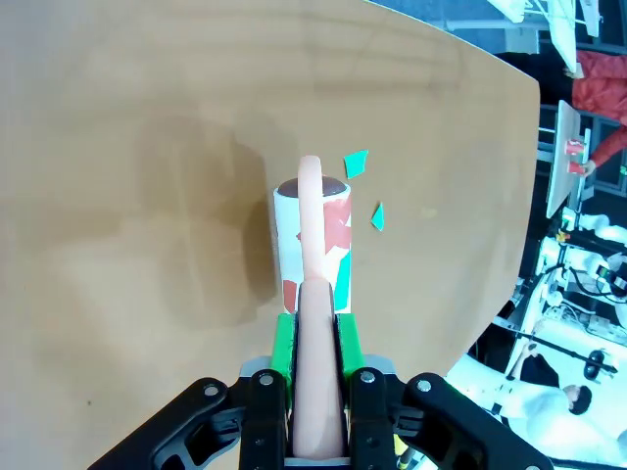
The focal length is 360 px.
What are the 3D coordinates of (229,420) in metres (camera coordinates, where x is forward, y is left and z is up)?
(0.098, 0.026, -0.056)

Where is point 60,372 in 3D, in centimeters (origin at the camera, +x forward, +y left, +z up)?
(16.3, 15.1, -7.9)

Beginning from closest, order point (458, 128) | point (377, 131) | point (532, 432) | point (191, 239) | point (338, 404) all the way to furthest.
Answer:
point (338, 404)
point (191, 239)
point (377, 131)
point (458, 128)
point (532, 432)

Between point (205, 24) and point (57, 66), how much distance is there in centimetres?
8.9

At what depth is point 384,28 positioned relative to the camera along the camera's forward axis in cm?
27.3

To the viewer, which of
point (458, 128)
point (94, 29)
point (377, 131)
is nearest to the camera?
point (94, 29)

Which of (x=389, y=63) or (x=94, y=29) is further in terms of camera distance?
(x=389, y=63)

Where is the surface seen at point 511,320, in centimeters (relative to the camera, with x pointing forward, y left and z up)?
(181.2, -115.7, -46.7)

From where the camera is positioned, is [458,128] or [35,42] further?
[458,128]

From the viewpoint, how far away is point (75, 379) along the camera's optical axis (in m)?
0.171

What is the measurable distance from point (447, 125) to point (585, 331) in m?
4.777

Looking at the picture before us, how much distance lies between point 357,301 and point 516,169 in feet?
1.713

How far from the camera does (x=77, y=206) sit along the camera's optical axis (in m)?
0.156

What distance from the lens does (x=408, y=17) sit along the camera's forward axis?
0.952ft

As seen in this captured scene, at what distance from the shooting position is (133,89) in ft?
0.525

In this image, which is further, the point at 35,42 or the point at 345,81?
the point at 345,81

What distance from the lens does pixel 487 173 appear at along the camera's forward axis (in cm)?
51.3

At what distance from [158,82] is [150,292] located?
0.122 m

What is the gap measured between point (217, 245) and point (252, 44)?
13.2cm

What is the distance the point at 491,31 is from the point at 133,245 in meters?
3.182

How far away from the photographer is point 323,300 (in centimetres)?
15.1

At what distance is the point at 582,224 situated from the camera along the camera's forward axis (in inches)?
80.06

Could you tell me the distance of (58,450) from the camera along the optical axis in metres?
0.165
